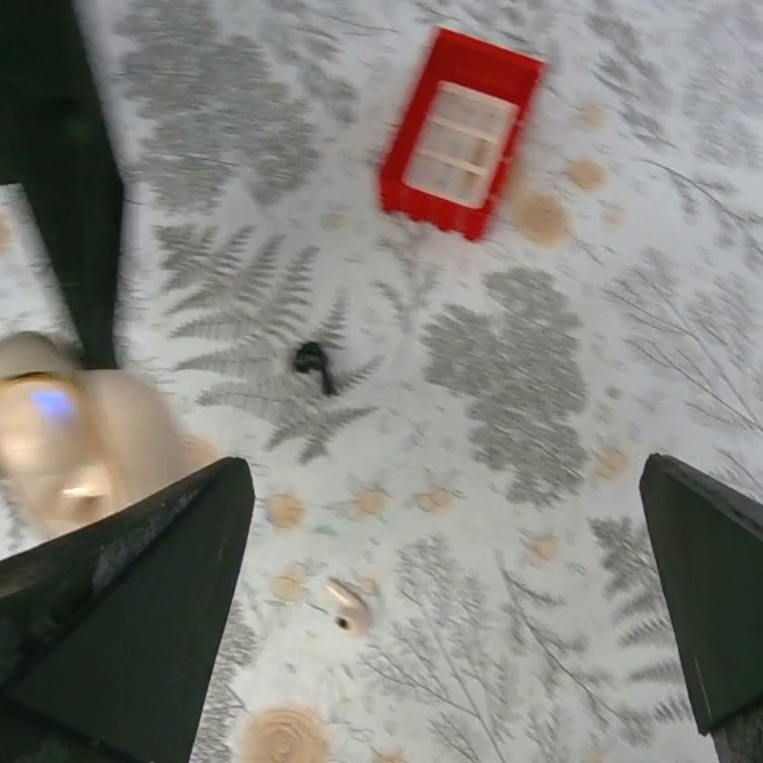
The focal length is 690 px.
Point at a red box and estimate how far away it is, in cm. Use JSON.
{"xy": [450, 155], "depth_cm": 39.6}
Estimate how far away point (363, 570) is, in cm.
35.5
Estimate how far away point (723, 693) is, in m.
0.107
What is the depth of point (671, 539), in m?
0.133
